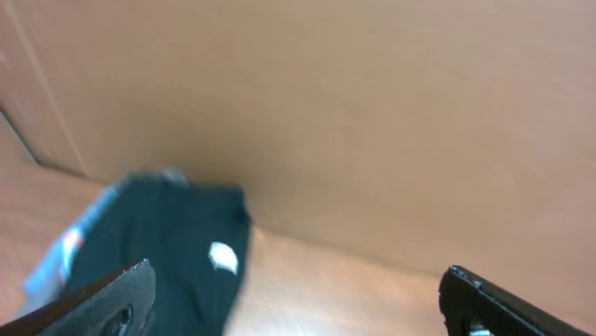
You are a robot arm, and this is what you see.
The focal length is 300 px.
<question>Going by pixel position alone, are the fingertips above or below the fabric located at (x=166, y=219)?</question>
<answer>The fingertips appear below the fabric located at (x=166, y=219) in the 2D image.</answer>
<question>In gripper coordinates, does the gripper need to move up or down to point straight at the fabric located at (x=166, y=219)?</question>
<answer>In the tool frame, pointing straight at the fabric located at (x=166, y=219) requires the gripper to move down.</answer>
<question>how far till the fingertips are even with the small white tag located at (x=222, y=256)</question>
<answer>26.7 cm forward.</answer>
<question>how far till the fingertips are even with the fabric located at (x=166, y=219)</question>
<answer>30.0 cm forward.</answer>
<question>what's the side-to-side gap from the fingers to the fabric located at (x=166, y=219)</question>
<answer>20.0 cm left or so.</answer>
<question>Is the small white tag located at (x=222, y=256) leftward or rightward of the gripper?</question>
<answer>Hmm, left.</answer>
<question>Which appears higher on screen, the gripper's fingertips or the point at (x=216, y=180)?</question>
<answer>In the shot, the point at (x=216, y=180) appears higher than the gripper's fingertips.</answer>
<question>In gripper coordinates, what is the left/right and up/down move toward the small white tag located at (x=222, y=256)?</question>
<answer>The gripper should go 11.3 cm left and 23.4 cm down.</answer>
